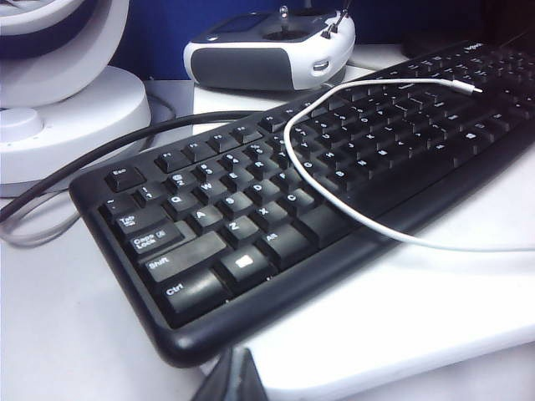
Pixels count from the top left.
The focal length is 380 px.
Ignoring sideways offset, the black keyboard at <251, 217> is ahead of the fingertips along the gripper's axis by 0.105 m.
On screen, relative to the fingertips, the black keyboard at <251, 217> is higher.
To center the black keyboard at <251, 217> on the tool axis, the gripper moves 0.004 m left and 0.024 m down.
